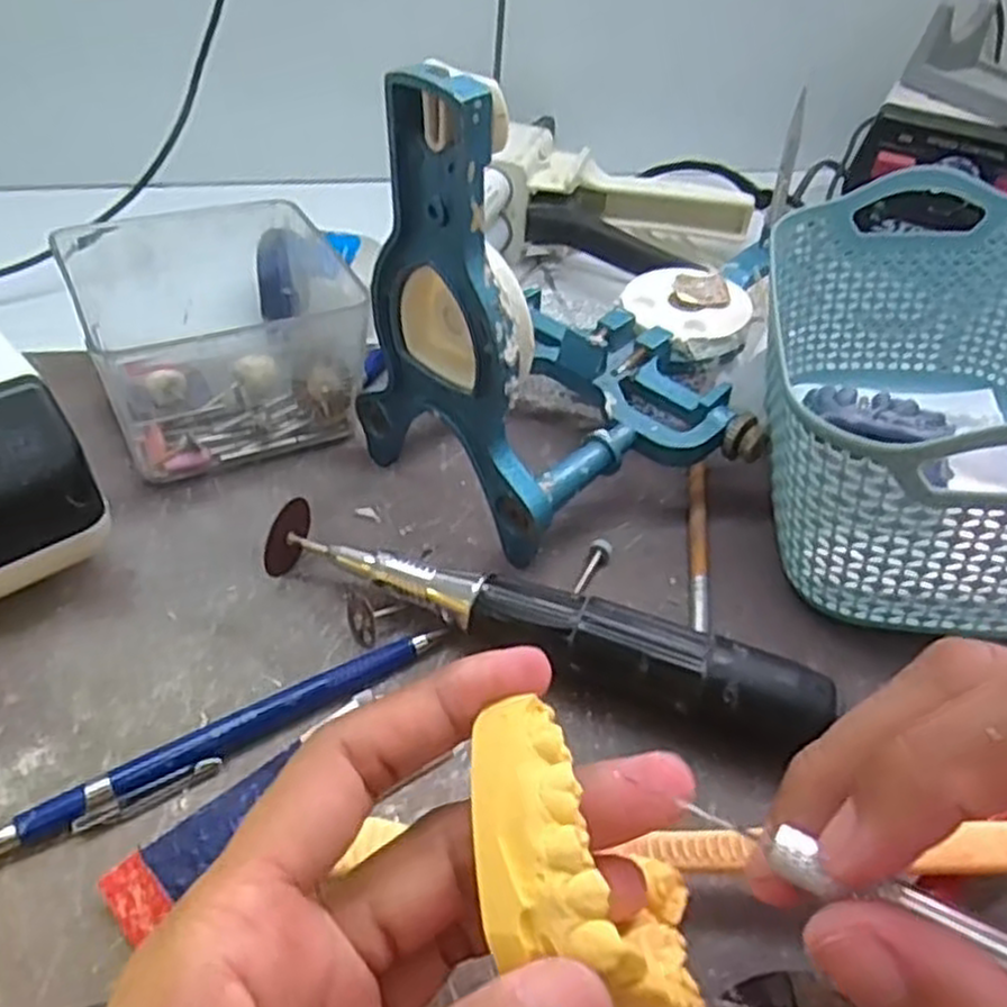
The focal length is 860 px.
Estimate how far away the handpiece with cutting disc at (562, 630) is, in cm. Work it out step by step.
Endpoints: (271, 526), (831, 723)
Physical size ≈ 18.1 cm
Size in pixels = √((831 − 271)² + (723 − 526)²) = 594 px
Depth = focal length × physical size / size in pixels = 860 × 18.1 / 594 = 26.2 cm
